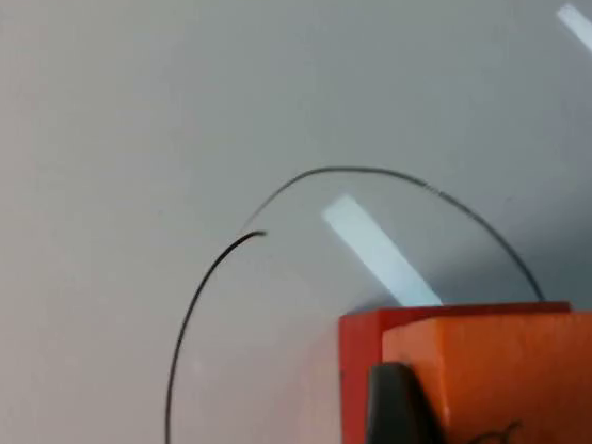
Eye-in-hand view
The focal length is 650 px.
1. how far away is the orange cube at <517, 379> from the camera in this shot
~10.5 cm
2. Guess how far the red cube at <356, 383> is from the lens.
~18.4 cm
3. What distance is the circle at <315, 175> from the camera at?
~22.4 cm
